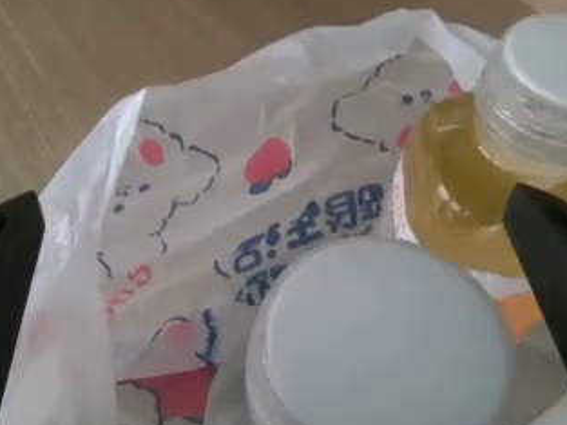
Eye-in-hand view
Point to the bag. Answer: 189,187
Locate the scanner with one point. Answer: No scanner in this image.
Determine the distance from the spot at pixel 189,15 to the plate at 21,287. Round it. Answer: Plate not visible.
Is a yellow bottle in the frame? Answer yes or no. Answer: Yes.
